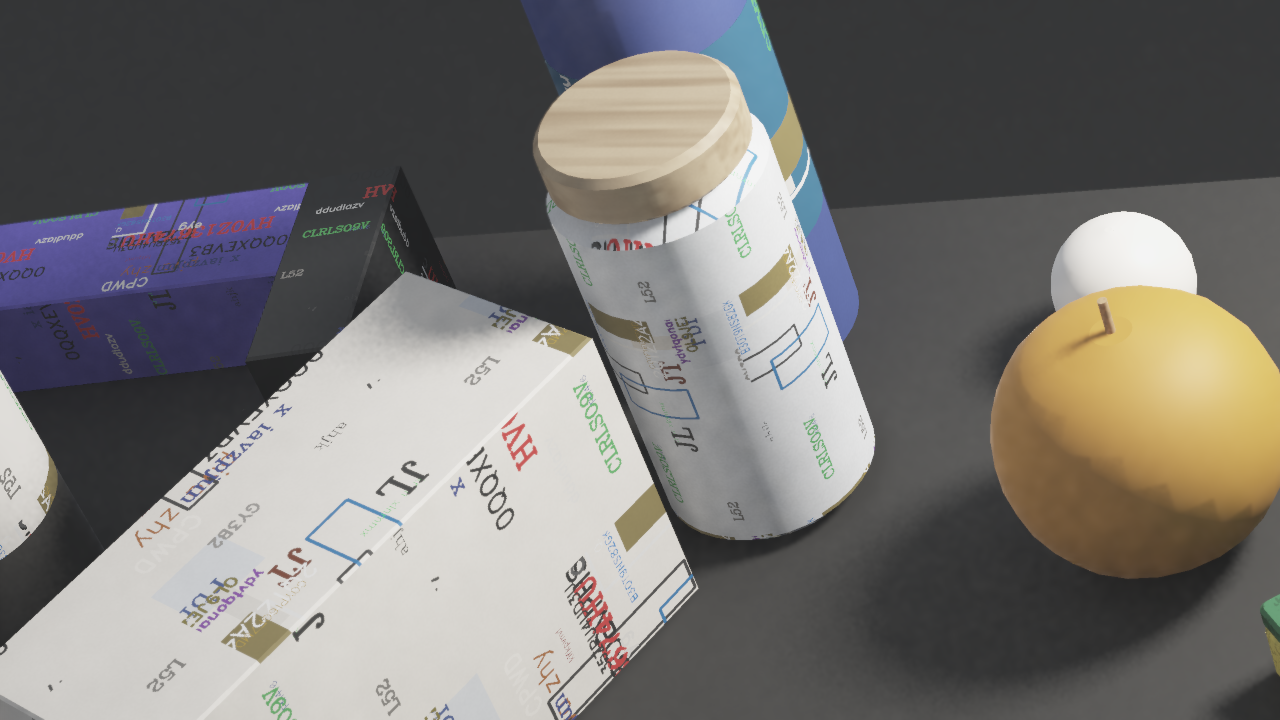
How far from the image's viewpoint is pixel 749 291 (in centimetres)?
82.0

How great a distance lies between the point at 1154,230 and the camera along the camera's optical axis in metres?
0.867

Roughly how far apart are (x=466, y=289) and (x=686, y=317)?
0.199 meters

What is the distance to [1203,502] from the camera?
77.9 centimetres

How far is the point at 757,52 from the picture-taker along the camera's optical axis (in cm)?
87.2

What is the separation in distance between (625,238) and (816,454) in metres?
0.091

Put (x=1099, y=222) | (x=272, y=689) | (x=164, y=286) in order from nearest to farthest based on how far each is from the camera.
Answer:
(x=272, y=689) < (x=1099, y=222) < (x=164, y=286)

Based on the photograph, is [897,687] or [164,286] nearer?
[897,687]

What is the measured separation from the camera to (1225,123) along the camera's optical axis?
203.9 centimetres

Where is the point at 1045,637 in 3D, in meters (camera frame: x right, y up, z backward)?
(0.104, -0.071, -0.817)

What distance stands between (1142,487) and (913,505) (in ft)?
0.342

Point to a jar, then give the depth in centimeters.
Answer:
(704, 294), 81.5 centimeters

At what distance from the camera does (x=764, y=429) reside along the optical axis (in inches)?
33.25

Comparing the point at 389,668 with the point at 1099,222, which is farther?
the point at 1099,222

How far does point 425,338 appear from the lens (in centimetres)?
83.3

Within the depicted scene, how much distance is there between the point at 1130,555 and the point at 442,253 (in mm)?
309

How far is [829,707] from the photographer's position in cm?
82.2

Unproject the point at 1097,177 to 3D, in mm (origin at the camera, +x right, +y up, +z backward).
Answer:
(292, 116, -2038)
